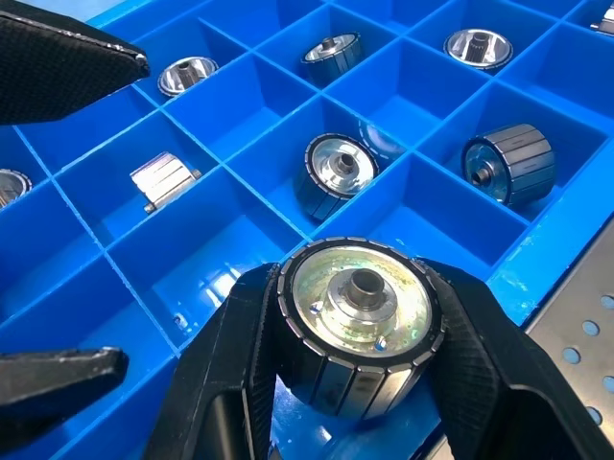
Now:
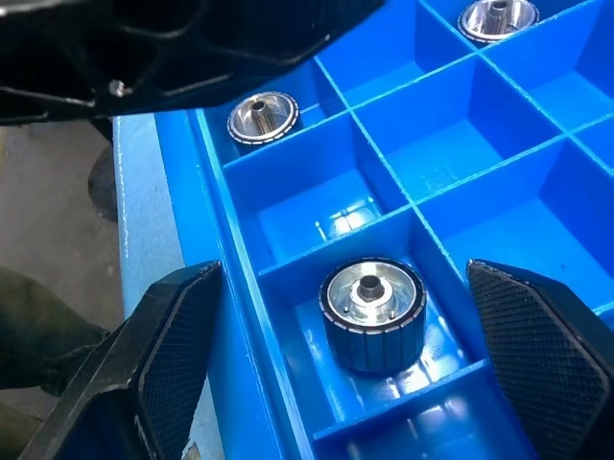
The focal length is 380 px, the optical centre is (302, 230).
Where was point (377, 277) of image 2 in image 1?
moved
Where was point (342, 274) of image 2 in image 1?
moved
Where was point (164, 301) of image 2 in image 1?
on the gripper
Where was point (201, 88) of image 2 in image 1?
on the gripper
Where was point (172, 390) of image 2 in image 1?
on the gripper
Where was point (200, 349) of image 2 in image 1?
on the gripper
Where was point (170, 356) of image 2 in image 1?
on the gripper
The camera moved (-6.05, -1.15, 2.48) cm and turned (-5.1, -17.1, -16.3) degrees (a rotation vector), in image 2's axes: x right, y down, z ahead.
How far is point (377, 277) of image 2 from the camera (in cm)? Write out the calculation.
In image 1: it moved, so can't triangulate
Depth by eye ≈ 11.3 cm
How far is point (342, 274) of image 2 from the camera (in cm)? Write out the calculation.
In image 1: it moved, so can't triangulate
Depth by eye ≈ 11.7 cm
